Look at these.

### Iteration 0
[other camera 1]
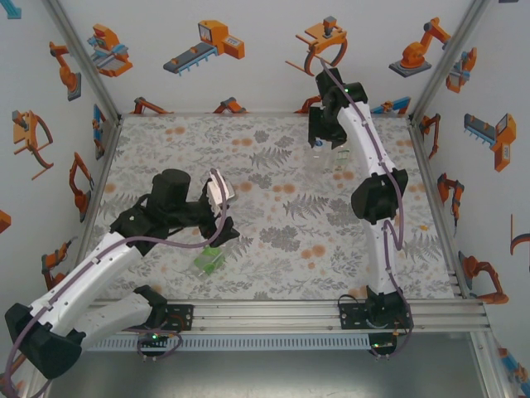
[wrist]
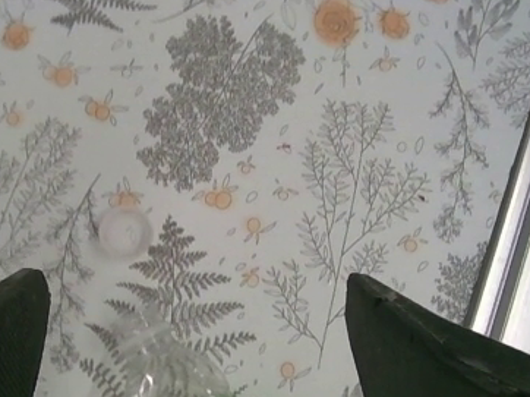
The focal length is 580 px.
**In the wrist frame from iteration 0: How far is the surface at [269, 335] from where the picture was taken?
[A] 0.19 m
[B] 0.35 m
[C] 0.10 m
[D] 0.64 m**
[B]

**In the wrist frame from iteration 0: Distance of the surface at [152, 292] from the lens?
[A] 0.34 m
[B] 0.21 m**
[A]


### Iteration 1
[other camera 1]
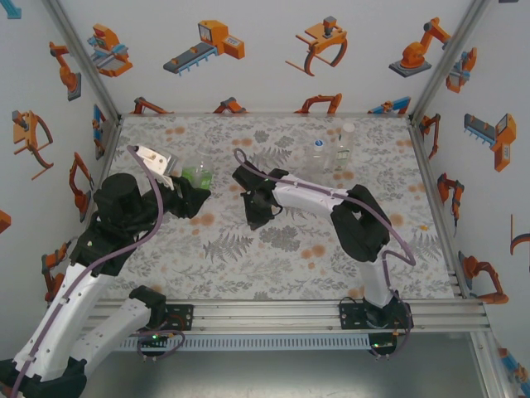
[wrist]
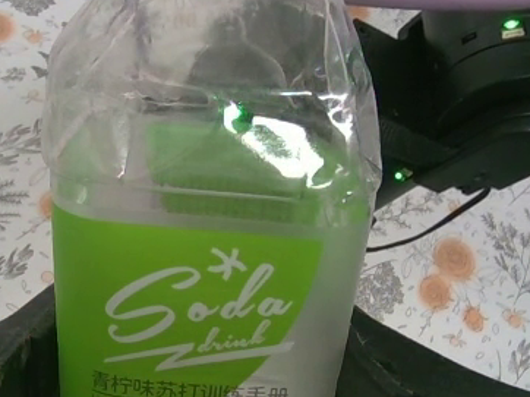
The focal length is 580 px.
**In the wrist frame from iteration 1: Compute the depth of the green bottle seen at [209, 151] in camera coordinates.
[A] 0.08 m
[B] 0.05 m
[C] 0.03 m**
[A]

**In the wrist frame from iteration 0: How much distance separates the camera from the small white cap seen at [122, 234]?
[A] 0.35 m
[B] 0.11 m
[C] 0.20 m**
[A]

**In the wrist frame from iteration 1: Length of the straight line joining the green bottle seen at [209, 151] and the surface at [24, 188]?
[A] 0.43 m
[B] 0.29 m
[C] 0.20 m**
[A]

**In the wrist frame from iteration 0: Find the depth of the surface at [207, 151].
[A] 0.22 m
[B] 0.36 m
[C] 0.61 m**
[B]

